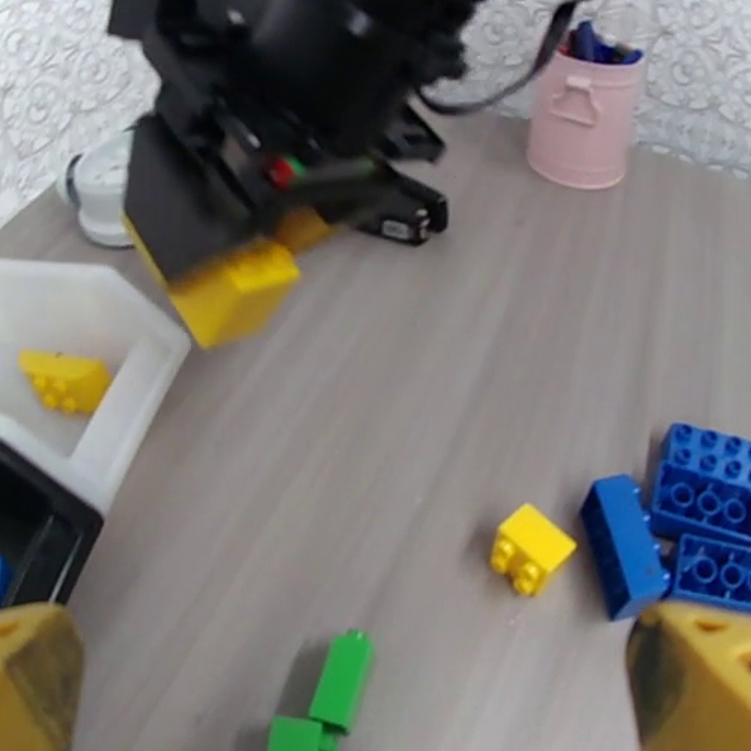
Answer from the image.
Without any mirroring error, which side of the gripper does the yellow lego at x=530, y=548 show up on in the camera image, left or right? right
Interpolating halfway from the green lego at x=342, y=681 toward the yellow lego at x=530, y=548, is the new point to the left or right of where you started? right
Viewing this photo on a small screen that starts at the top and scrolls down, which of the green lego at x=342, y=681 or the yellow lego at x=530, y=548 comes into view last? the green lego
